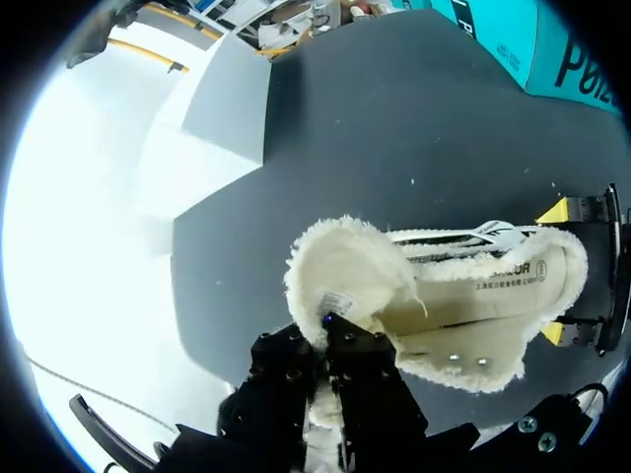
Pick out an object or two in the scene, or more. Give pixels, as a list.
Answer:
- fleecy tongue [339,272]

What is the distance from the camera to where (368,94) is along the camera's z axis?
213 mm

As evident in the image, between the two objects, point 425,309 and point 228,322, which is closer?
point 425,309

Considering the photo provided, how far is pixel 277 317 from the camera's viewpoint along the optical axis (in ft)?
0.836

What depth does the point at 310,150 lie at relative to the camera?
0.249 metres

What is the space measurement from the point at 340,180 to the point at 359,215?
47 millimetres

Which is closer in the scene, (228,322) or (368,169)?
(368,169)

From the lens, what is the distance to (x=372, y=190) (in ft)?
0.673

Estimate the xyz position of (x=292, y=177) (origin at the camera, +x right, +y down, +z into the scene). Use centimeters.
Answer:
(-3.7, -8.3, 25.9)

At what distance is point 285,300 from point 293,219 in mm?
101

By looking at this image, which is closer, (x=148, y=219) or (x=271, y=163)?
(x=271, y=163)

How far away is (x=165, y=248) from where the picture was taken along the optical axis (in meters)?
1.076

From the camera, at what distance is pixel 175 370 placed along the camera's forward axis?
3.068 ft

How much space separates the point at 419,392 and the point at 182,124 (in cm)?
39.1

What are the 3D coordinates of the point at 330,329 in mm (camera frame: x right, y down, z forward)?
(5, 42, 94)

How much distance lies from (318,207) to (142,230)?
131.1 centimetres

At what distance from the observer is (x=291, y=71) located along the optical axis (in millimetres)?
292

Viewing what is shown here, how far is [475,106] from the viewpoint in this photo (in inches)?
5.72
